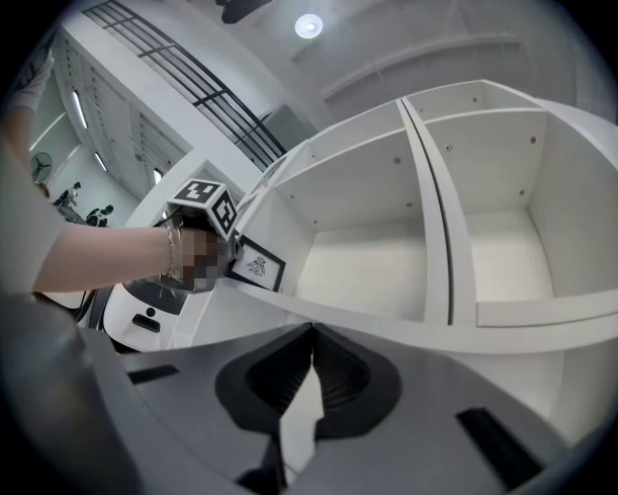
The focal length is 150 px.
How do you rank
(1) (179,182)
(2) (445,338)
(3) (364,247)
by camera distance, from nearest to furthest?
1. (2) (445,338)
2. (3) (364,247)
3. (1) (179,182)

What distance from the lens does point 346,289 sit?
390mm

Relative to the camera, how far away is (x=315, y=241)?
22.99 inches

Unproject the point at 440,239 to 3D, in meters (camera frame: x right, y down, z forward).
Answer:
(0.098, -0.006, 0.091)

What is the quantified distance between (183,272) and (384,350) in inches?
9.42

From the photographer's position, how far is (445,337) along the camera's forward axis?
0.196 ft

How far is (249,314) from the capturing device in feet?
1.198

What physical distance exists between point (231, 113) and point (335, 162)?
2.986 metres

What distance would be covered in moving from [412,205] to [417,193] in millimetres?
40

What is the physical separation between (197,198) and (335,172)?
0.967 feet

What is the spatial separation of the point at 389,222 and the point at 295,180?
0.977ft

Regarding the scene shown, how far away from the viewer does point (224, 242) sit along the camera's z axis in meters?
0.214

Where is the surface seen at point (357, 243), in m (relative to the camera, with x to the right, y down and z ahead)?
(0.147, -0.012, 0.448)

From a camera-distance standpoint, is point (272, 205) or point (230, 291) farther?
point (272, 205)

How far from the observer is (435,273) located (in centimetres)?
8.4

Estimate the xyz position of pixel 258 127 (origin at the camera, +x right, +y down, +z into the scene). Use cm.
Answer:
(-95.4, -221.6, 231.6)

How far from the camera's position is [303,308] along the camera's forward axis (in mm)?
148

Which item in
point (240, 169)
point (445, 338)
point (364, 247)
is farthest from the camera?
point (240, 169)

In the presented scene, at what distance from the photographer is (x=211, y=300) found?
1.024 feet

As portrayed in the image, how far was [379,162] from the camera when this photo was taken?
0.277m

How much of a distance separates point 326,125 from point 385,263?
13.630ft

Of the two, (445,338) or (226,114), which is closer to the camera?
(445,338)

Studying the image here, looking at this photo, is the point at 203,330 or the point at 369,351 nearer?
the point at 369,351
